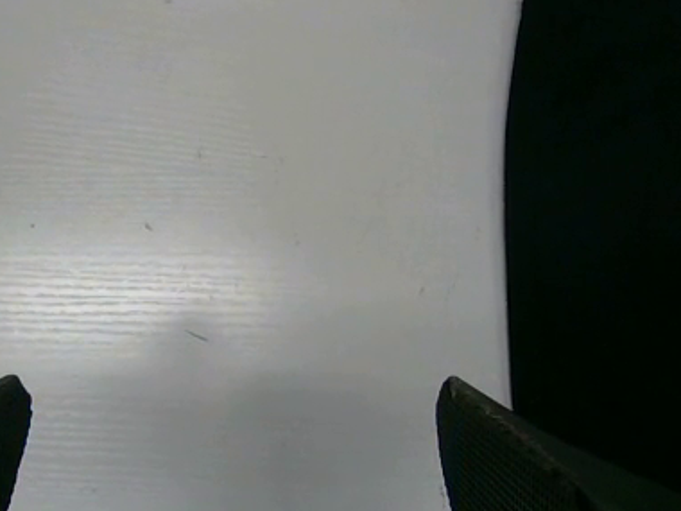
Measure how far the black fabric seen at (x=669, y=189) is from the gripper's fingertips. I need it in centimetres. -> Approximately 32.1 cm
